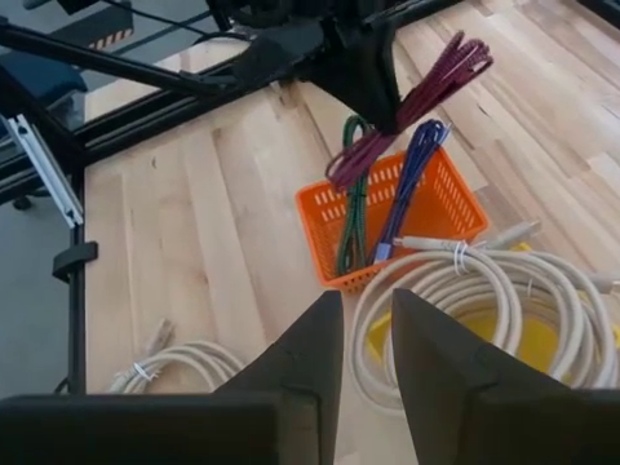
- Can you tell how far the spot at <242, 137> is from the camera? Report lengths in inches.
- 22.7 inches
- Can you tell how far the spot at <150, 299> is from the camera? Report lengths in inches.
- 18.7 inches
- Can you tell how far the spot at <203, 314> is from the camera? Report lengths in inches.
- 17.5 inches
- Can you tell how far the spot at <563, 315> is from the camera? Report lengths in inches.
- 9.6 inches
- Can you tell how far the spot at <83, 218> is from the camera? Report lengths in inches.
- 22.7 inches
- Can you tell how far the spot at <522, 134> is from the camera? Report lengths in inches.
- 17.9 inches
